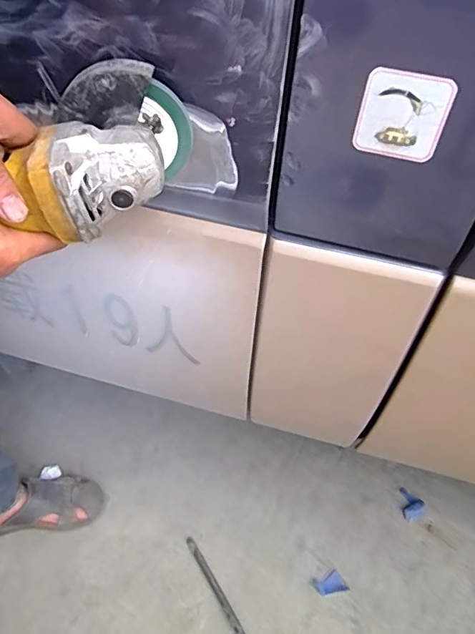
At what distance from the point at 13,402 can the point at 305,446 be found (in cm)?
67.4

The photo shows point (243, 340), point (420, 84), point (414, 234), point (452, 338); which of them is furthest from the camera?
point (452, 338)

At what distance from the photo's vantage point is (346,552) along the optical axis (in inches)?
36.70

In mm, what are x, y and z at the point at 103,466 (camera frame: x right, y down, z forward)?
(-291, 325, 1031)

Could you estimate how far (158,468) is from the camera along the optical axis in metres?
1.022

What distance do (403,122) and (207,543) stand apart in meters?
0.839

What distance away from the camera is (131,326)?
0.622 m

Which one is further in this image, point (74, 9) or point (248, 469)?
point (248, 469)

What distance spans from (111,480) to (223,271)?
693 millimetres

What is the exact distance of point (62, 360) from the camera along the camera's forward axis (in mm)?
760

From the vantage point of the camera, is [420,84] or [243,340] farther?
[243,340]

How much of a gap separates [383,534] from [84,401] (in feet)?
2.373

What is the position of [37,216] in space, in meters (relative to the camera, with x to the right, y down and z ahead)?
(-0.141, -0.071, 0.334)

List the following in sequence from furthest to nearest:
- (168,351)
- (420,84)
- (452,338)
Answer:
(452,338)
(168,351)
(420,84)

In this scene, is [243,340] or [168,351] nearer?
[243,340]

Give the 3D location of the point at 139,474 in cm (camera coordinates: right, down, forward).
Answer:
(-21.0, 33.6, 101.8)

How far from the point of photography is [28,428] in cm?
106.4

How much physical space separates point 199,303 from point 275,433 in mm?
626

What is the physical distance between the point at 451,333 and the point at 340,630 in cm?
55.9

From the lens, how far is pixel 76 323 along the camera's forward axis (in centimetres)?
64.9

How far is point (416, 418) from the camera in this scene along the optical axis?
87.4cm

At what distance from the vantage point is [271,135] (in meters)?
0.378

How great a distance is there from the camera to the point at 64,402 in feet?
3.682
